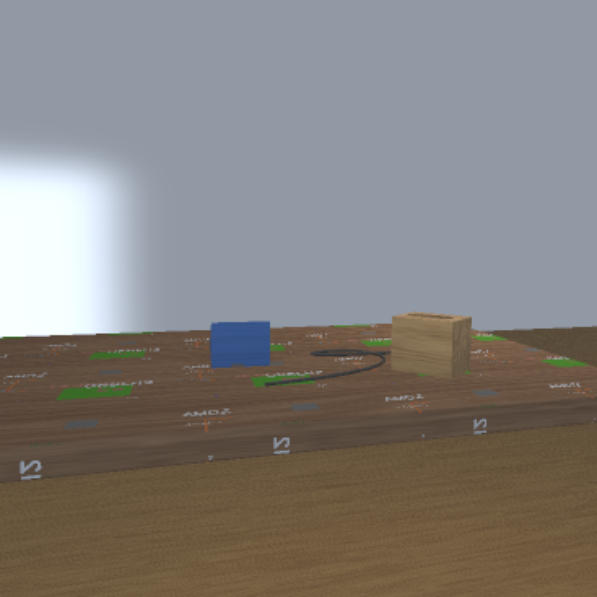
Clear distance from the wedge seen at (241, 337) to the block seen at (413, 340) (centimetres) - 16 cm
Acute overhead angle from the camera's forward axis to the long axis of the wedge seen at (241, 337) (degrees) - 10°
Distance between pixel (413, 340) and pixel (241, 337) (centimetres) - 22 cm
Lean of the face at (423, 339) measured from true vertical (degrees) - 0°
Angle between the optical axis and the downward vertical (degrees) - 84°
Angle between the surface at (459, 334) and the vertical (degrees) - 0°
